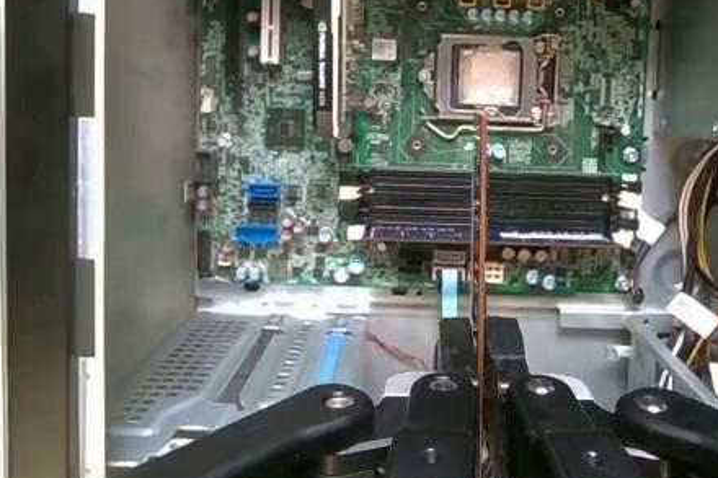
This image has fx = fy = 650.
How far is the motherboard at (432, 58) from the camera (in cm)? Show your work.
Real size ≈ 24.3 cm
Opposite edges: (199, 48), (644, 68)
Size in pixels = √((644 - 199)² + (68 - 48)²) = 445 px
Distance from the camera = focal length × real size / size in pixels = 650 × 24.3 / 445 = 35.5 cm
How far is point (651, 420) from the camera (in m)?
0.102
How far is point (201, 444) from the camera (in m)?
0.093
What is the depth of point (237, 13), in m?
0.340
